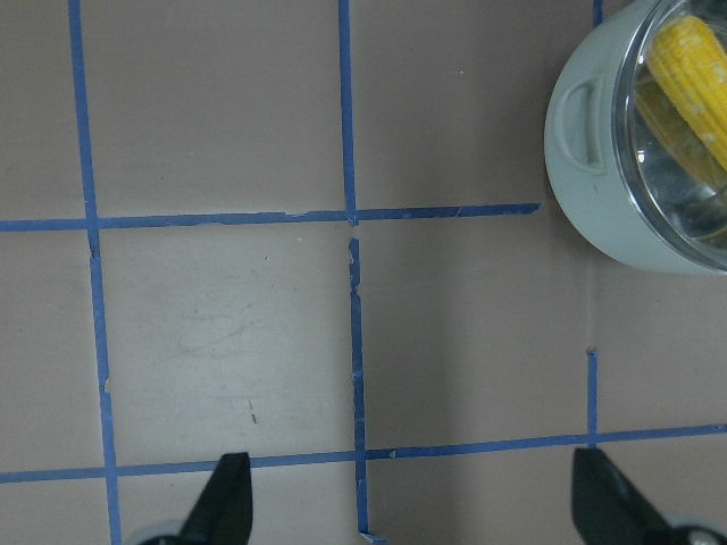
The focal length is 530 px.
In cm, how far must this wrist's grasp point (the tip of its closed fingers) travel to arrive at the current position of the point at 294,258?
35.8

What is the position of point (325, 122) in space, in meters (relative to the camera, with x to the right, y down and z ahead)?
(-0.038, -0.143, 0.493)

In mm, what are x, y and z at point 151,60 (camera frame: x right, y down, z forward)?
(-194, -193, 475)

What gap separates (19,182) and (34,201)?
0.069 ft

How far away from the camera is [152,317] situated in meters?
0.496

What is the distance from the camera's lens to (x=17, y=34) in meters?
0.463

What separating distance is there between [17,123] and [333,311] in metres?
0.332

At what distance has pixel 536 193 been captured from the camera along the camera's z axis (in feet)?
1.692

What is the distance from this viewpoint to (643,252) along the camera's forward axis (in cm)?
43.0

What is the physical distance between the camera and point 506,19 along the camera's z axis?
0.498m

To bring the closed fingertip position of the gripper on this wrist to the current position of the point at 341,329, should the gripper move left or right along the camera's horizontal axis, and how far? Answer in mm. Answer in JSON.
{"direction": "left", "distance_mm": 37}

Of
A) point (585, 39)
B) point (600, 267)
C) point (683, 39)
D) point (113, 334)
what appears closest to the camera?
point (683, 39)

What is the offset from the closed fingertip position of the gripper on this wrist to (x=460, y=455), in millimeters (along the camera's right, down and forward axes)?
(83, 126, 373)

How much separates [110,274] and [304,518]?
30.3cm

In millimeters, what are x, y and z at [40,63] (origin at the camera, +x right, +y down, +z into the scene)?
(-291, -189, 467)

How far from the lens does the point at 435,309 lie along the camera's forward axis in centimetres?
51.8

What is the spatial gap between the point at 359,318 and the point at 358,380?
0.062 metres

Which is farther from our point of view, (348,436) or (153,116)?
(348,436)

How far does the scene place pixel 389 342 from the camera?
517 millimetres

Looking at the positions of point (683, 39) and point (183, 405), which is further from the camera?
point (183, 405)

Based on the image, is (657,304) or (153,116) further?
(657,304)

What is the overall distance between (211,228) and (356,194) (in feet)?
0.456

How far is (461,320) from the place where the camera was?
521mm

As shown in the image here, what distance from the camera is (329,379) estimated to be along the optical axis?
51.6 cm

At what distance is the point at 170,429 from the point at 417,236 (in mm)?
302

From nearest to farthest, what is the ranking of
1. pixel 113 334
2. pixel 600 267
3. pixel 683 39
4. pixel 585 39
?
pixel 683 39, pixel 585 39, pixel 113 334, pixel 600 267

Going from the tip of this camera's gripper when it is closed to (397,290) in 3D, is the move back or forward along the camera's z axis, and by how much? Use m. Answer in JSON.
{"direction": "forward", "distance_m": 0.353}
